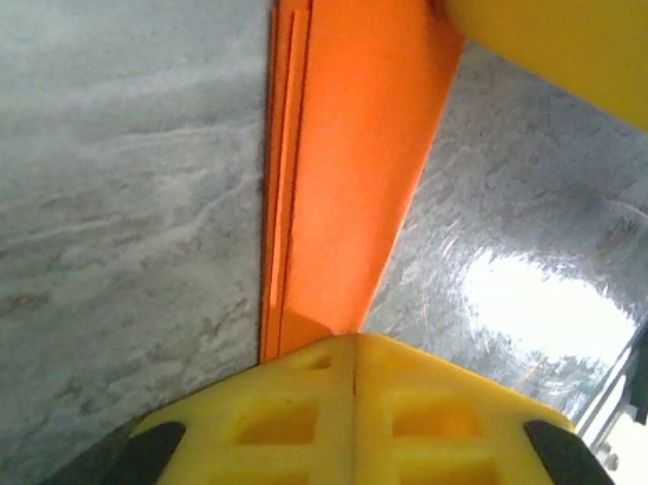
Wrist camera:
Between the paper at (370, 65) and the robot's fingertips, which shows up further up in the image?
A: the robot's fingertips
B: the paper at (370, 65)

B

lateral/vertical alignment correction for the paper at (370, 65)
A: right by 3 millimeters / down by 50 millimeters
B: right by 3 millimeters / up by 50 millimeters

B

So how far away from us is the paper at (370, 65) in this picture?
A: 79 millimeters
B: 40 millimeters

A

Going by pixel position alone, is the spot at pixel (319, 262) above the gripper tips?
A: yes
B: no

A

